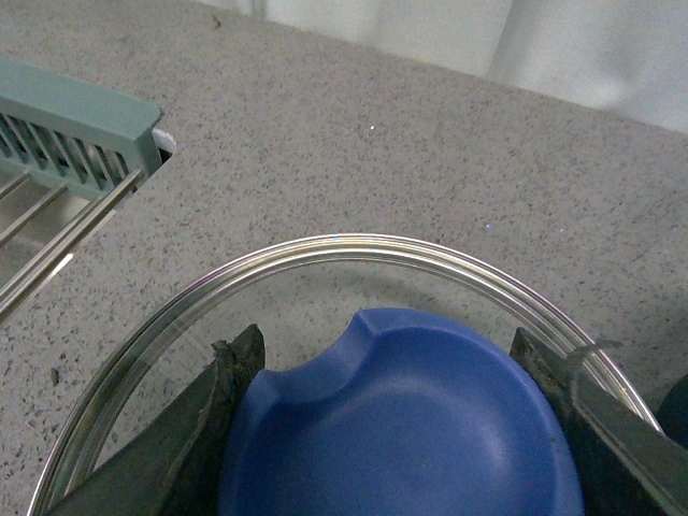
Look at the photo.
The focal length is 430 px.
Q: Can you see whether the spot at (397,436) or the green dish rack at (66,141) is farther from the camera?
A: Of the spot at (397,436) and the green dish rack at (66,141), the one with the larger depth is the green dish rack at (66,141).
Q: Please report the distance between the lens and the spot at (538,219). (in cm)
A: The distance from the camera to the spot at (538,219) is 25.5 cm.
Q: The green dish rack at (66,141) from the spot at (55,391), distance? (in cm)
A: The actual distance between the green dish rack at (66,141) and the spot at (55,391) is close to 21.1 cm.
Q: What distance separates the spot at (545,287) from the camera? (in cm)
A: Relative to the camera, the spot at (545,287) sits at a depth of 22.4 cm.
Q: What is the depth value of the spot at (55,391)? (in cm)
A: In this image, the depth of the spot at (55,391) is roughly 17.1 cm.
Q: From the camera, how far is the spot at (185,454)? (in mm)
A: The spot at (185,454) has a depth from the camera of 63 mm.
